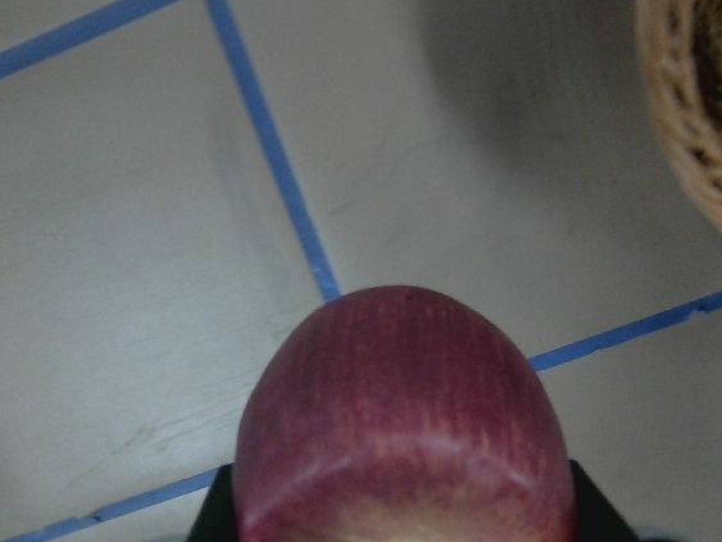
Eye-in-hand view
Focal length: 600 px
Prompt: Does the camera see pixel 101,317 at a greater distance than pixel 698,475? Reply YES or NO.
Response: NO

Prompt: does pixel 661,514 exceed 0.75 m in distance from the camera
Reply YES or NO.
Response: NO

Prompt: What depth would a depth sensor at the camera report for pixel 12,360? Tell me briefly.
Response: Estimated at 0.312 m.

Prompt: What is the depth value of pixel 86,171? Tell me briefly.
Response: Roughly 0.283 m from the viewpoint.

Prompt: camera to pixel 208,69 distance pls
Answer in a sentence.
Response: It's about 0.272 m away.

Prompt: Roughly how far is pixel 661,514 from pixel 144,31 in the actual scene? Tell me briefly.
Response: Just about 0.393 m.

